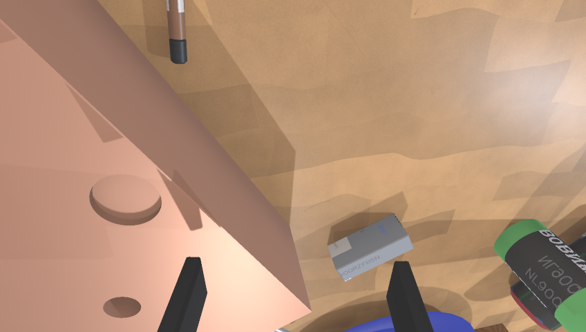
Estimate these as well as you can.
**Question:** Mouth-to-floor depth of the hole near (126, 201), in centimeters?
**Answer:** 0.4 cm

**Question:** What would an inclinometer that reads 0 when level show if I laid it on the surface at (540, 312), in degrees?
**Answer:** 54°

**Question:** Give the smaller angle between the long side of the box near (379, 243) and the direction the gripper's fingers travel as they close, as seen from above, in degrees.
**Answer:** 27°

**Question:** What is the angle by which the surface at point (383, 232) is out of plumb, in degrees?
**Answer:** 0°

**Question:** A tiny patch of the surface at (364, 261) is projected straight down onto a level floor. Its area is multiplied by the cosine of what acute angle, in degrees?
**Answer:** 1°

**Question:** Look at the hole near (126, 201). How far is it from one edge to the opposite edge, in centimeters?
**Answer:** 2.6 cm

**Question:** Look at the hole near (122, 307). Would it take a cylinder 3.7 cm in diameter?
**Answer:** nope

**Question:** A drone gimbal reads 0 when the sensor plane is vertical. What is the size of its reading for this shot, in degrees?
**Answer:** 54°

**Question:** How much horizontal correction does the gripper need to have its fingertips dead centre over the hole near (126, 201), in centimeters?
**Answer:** 6.9 cm

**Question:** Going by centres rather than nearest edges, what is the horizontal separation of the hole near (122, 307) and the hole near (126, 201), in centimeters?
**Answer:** 6.8 cm

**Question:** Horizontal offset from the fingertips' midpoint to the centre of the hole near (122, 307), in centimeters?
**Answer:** 9.1 cm

